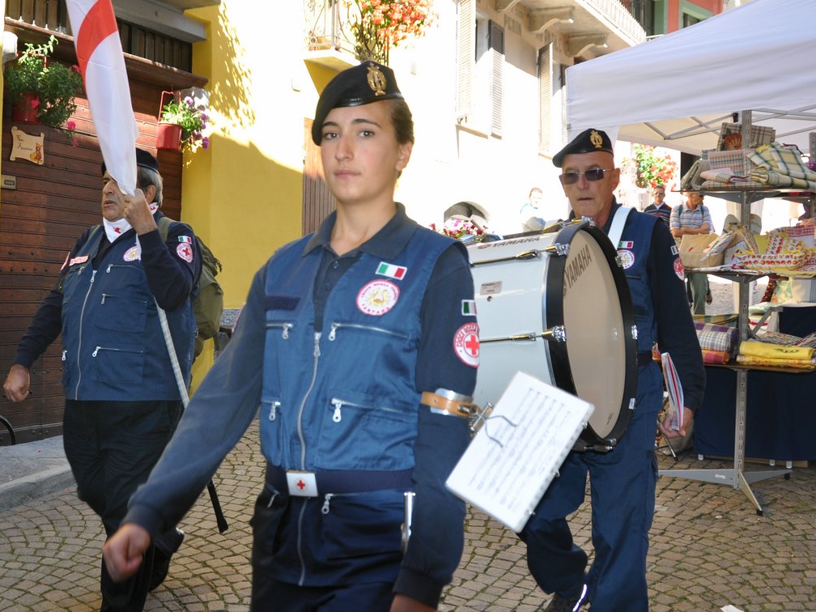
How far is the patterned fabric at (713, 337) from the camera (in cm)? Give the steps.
Endpoints: (697, 338), (736, 338)
Actual size ~ 27.6 cm
Apparent size = 736 - 697 = 39 px
Focal length ~ 980 px
Distance from the camera = focal length * actual size / apparent size = 980 * 27.6 / 39 = 693.5 cm
